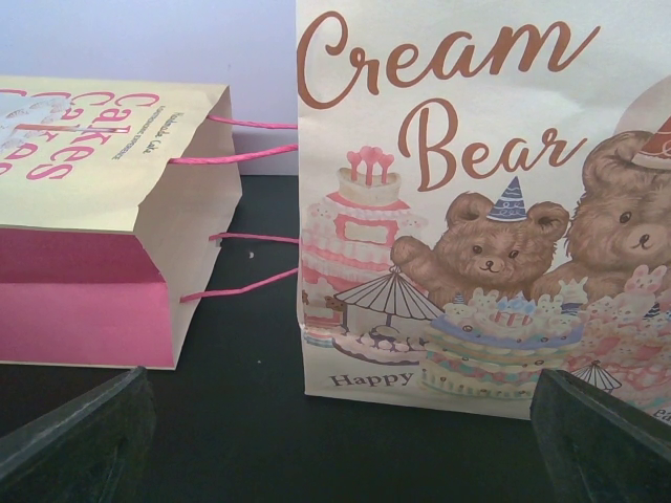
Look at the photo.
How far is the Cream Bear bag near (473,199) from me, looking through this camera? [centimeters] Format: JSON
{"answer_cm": 14.5}
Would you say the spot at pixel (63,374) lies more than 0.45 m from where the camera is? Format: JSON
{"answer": false}
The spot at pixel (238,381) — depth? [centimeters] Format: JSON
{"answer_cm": 24.5}
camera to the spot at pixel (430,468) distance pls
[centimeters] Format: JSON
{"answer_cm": 20.5}
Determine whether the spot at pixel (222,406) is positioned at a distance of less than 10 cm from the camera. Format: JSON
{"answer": false}
